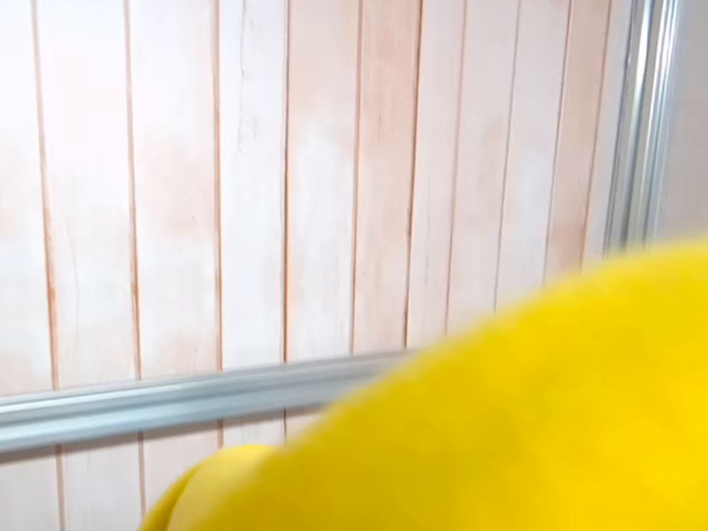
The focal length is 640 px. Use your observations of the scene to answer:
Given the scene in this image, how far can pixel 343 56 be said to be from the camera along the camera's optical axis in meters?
0.592

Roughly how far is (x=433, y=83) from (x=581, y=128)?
0.217 metres

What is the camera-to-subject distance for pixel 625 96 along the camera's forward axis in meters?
0.813

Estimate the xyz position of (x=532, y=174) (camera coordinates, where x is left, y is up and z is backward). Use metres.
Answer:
(-0.181, 0.086, -0.749)

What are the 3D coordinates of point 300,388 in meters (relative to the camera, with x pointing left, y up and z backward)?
(0.050, -0.105, -0.565)

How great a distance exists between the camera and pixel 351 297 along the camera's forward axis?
616 mm

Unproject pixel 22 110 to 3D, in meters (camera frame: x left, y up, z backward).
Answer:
(0.234, 0.102, -0.426)

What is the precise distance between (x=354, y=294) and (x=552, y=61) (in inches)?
12.94

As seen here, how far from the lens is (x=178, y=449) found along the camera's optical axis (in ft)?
1.674

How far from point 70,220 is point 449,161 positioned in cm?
37.9

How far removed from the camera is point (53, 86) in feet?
1.440

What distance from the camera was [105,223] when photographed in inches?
18.40

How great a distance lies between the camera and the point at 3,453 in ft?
1.382

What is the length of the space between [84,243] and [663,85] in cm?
64.2

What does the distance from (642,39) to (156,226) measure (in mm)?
581

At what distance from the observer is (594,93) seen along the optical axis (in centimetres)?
79.4

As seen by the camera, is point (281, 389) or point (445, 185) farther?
point (445, 185)

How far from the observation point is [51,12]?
437mm

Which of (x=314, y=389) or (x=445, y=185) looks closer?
(x=314, y=389)

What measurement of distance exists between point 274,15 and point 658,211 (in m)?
0.492
